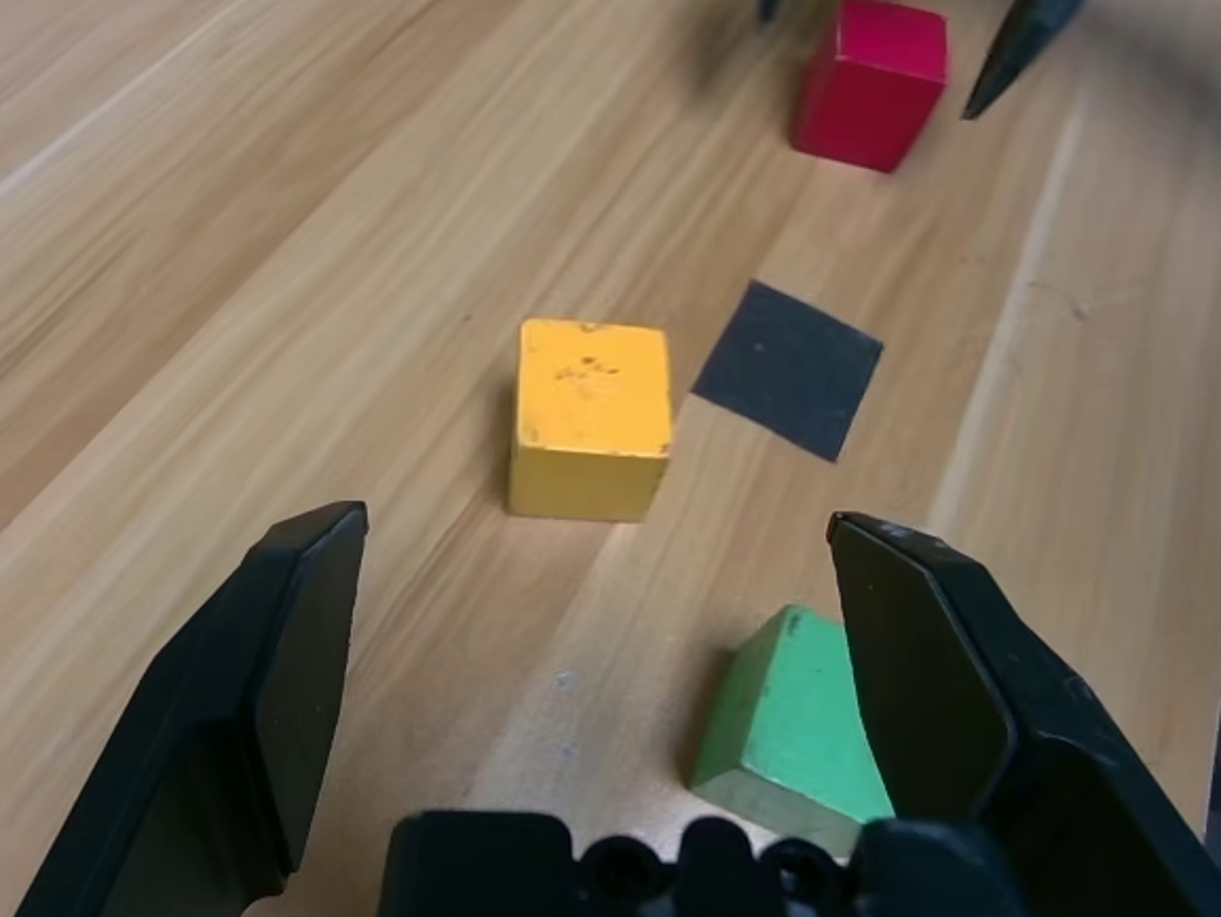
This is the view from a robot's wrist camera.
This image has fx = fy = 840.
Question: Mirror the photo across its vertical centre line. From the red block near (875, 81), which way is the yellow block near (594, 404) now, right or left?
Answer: Right.

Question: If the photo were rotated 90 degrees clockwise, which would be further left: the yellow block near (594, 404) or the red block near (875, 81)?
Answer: The yellow block.

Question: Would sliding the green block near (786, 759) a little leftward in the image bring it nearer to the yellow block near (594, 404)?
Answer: Yes.

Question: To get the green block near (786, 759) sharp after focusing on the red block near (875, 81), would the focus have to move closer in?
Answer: Yes.

